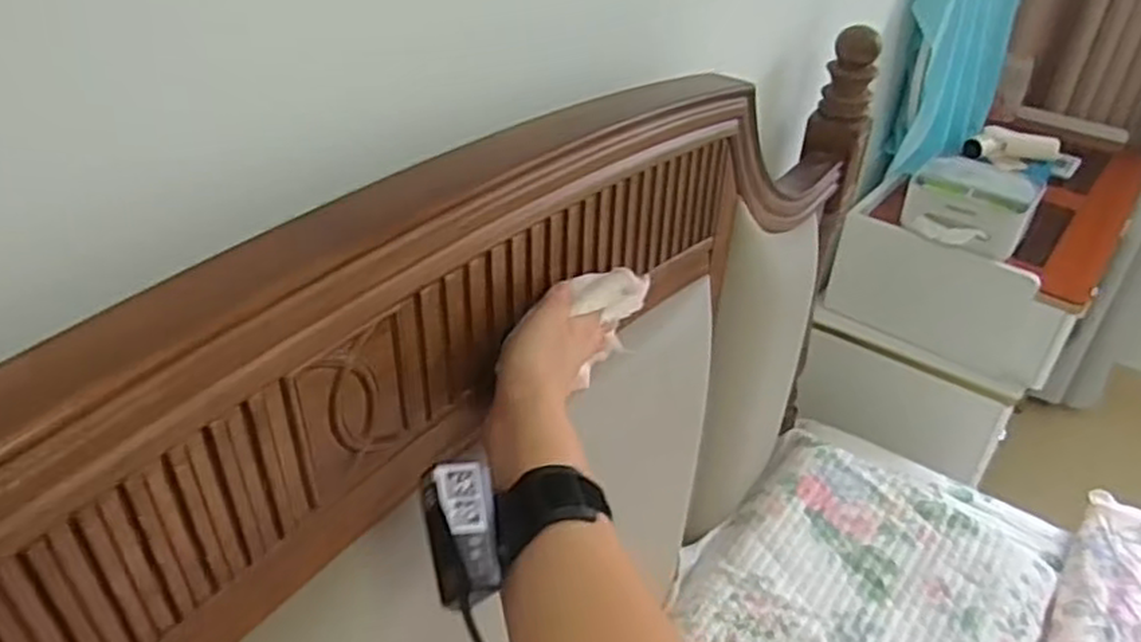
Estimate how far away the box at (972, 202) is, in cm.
137.7
